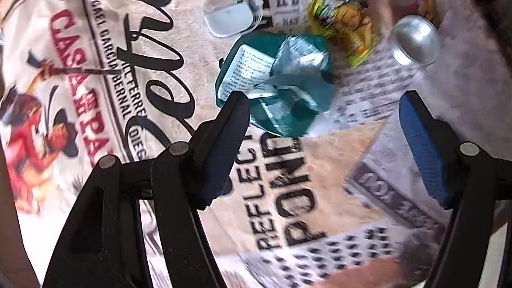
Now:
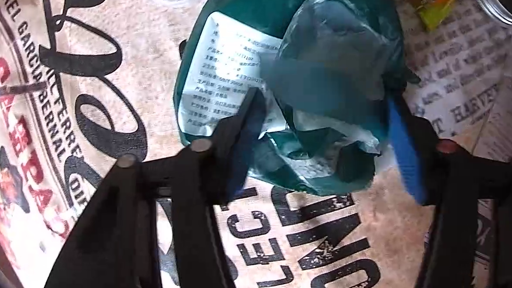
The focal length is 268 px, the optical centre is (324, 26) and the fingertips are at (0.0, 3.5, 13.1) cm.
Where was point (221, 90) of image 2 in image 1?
[242, 82]
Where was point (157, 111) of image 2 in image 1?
[202, 92]
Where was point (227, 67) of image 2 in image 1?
[246, 72]
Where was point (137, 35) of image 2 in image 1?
[193, 51]
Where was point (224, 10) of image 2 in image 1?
[248, 44]
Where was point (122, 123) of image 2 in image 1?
[179, 97]
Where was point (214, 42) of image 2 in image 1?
[241, 59]
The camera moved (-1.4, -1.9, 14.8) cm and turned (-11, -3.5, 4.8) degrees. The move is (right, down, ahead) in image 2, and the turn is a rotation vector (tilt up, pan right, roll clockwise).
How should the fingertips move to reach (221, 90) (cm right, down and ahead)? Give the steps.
Match in image 1: (242, 82)
Lens distortion: small
With the camera's turn undone = (242, 82) rotated by (11, 3.5, -4.8) degrees = (264, 35)
Shift in y = 35 − 90 = -55 px
Pixels from centre = 35 − 26 = 9 px
Depth = (focal length × move down − pixels from centre × move ahead) ÷ shift = (268 × (-1.9) − 9 × 14.8) ÷ (-55) = (-509.2 − 133.2) ÷ (-55) = -642.4 ÷ (-55) = 11.7 cm
Right of the camera ≈ -4.8 cm
Down from the camera ≈ 3.0 cm
From the fingertips = (right, down, depth) − fingertips = (-4.8, 3.0, 11.7) − (0.0, 3.5, 13.1) = (-4.8, -0.5, -1.4) cm
Between the fingers? maybe
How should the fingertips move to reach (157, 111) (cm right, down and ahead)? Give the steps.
Match in image 1: (202, 92)
Lens distortion: too large to triangulate
Depth ≈ 12.0 cm
Right of the camera ≈ -9.1 cm
Down from the camera ≈ 4.6 cm
From the fingertips = (right, down, depth) − fingertips = (-9.1, 4.6, 12.0) − (0.0, 3.5, 13.1) = (-9.1, 1.1, -1.1) cm
Between the fingers? no
